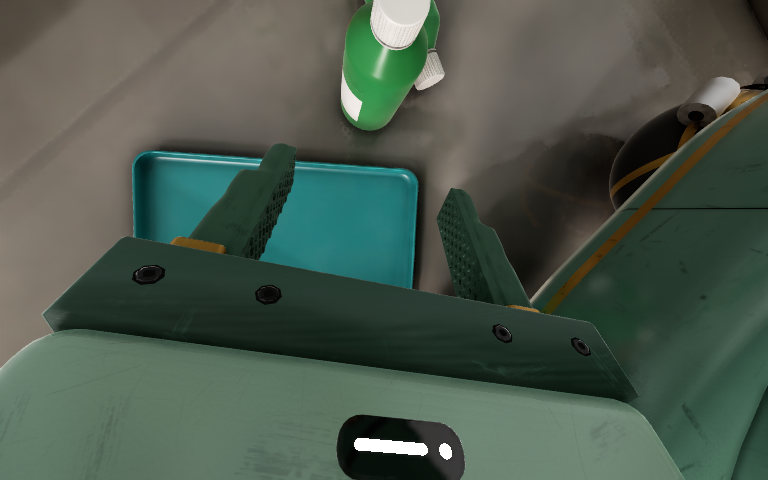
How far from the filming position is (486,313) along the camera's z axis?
7.1 cm

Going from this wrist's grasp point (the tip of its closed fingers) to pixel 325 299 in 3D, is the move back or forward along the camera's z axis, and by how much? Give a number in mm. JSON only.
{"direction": "back", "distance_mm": 89}

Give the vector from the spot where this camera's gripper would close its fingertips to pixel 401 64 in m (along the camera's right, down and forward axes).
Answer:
(0.017, -0.091, 0.054)

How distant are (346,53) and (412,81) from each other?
1.99 inches

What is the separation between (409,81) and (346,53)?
0.048 metres

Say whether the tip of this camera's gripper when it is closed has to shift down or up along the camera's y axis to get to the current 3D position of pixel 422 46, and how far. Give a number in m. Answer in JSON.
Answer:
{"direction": "up", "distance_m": 0.106}

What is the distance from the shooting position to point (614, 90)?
382mm

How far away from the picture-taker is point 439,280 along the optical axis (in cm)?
36.8

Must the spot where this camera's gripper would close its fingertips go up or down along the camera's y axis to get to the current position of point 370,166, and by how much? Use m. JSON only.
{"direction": "up", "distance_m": 0.051}

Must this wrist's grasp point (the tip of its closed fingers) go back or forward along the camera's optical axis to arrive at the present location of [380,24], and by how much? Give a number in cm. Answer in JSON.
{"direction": "forward", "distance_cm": 2.6}

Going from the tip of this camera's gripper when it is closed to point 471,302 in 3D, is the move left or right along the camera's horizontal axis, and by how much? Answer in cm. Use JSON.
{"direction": "right", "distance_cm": 2.7}

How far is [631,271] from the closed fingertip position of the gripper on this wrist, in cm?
14.5

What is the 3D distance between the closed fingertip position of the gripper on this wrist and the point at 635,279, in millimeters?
144

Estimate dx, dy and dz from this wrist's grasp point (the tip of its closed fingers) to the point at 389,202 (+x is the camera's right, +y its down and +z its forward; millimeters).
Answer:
(12, -16, 195)

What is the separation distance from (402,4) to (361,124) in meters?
0.152

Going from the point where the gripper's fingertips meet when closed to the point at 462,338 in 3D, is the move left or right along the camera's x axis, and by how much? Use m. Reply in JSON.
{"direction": "right", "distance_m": 0.022}

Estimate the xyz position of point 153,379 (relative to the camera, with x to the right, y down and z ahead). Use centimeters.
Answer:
(-3.2, 1.9, 4.2)

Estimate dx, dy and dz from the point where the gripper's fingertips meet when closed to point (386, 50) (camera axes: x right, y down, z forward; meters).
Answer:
(0.007, -0.095, 0.045)

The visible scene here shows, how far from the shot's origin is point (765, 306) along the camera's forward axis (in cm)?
11.9

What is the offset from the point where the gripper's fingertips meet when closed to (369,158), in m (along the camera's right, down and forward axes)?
(-0.011, -0.064, 0.190)
